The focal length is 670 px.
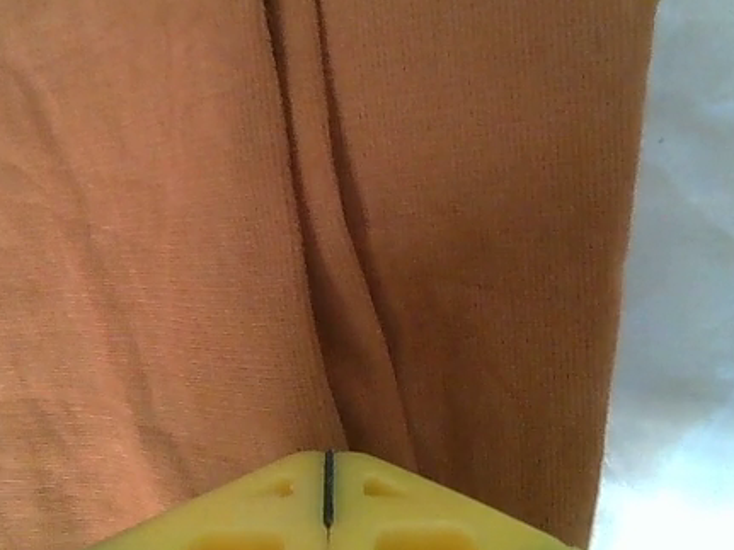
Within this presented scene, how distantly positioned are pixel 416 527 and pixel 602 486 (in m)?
0.065

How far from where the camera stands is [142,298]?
12.6 cm

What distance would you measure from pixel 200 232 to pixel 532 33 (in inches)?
2.61

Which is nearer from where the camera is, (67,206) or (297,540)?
(297,540)

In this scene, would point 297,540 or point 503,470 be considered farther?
point 503,470

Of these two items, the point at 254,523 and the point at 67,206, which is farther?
the point at 67,206

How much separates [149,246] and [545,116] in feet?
0.245

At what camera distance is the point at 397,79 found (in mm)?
112

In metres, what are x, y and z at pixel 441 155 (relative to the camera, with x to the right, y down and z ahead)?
(0.012, -0.020, 0.112)

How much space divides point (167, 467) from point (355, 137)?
0.233 feet

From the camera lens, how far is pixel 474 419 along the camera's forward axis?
118 mm

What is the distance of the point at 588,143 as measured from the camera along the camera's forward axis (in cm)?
11.0

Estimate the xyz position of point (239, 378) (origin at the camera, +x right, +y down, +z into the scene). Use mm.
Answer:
(-23, 18, 119)

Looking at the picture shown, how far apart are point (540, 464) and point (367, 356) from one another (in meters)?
0.034

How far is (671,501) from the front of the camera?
4.87 inches

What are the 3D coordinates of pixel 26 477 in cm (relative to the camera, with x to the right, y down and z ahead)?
(-7.0, 4.1, 13.5)

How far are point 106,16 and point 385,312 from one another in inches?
3.01

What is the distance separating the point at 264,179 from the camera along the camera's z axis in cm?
11.5

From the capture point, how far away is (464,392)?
118 mm

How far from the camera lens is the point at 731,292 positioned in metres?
0.116

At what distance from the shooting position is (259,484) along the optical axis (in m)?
0.082
